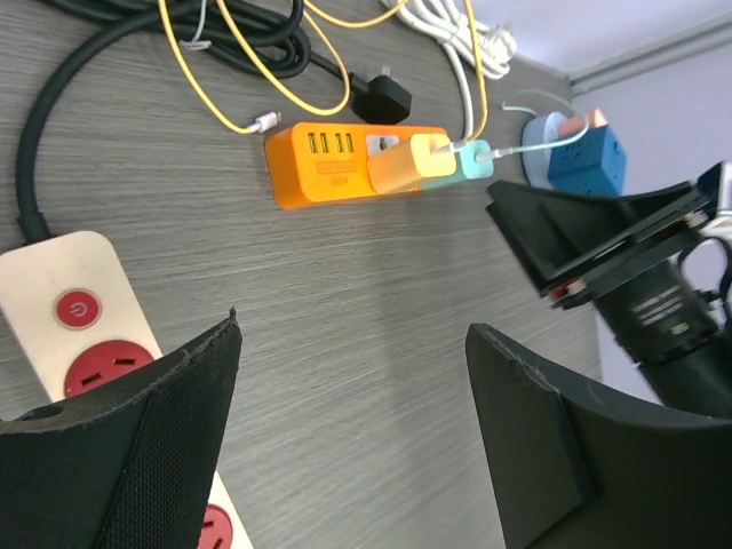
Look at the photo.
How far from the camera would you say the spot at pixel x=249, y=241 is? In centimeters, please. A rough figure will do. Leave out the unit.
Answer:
28
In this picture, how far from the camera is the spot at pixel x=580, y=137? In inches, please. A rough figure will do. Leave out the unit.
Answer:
19
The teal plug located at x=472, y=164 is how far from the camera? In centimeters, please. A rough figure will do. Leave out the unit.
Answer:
32
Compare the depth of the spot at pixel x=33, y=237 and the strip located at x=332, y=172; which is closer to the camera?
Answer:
spot at pixel x=33, y=237
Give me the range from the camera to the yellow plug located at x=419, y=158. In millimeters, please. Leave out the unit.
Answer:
280
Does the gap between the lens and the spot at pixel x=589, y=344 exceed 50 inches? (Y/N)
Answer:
N.
